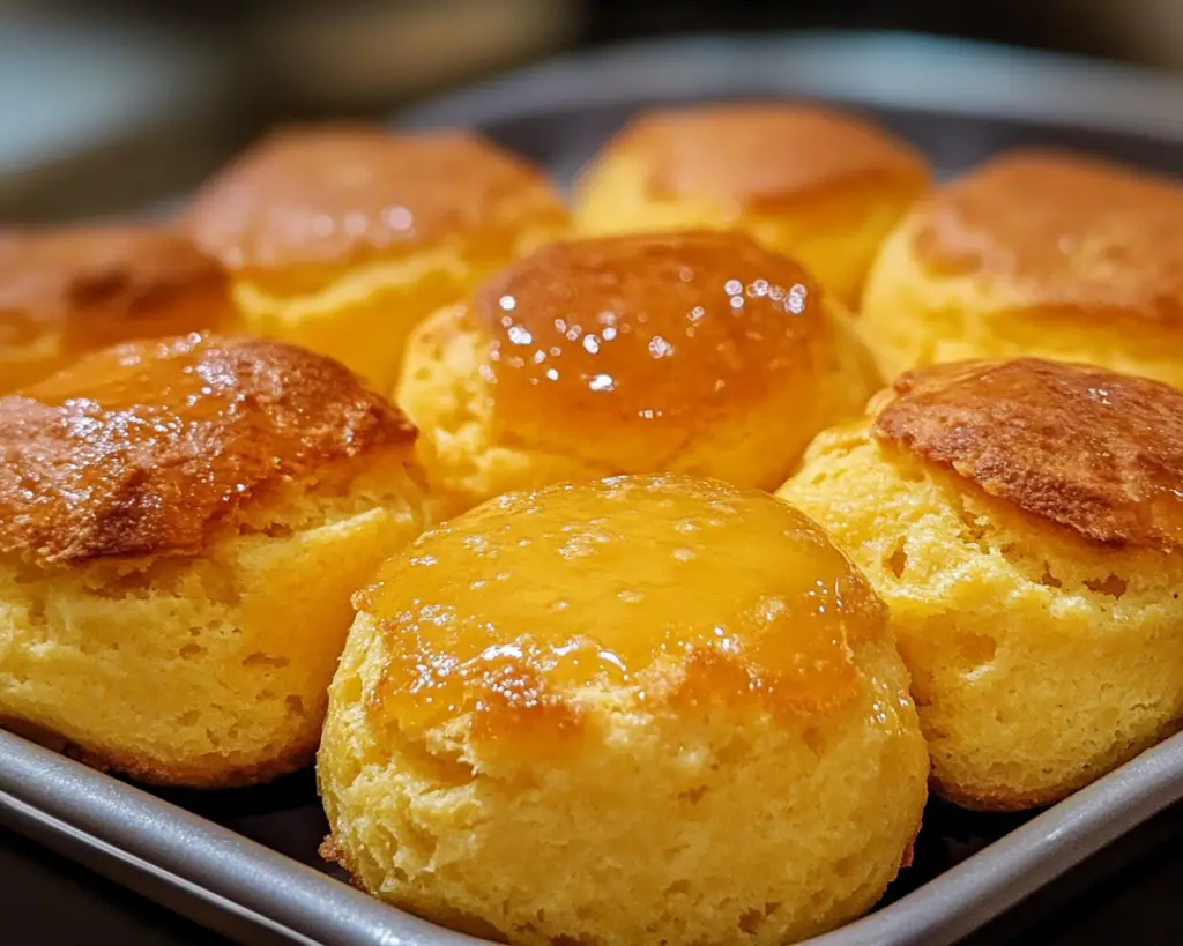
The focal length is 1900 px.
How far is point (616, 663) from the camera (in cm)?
22.7
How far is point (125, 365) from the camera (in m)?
0.276
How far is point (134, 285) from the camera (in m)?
0.317
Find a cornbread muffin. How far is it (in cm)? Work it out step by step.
Pixel: (630, 366)
Endpoints: (395, 395), (856, 342)
Span in the image = √((856 − 395)² + (395 − 342)²) = 464 px
Physical span ≈ 6.8 cm
Depth = focal length × physical span ÷ span in the image = 1900 × 6.8 ÷ 464 = 27.8 cm
